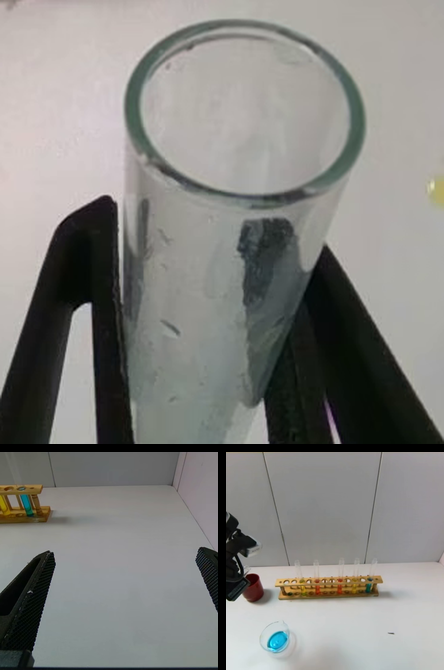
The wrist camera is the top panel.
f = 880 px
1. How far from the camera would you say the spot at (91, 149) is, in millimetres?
about 359 millimetres
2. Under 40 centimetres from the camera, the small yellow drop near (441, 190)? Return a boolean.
true
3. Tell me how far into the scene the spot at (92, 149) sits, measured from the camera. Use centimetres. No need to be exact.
about 36 centimetres
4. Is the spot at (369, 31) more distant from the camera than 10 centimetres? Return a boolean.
true
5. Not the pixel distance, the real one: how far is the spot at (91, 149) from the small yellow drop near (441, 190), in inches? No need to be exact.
about 5 inches
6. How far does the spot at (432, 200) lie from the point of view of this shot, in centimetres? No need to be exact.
about 32 centimetres
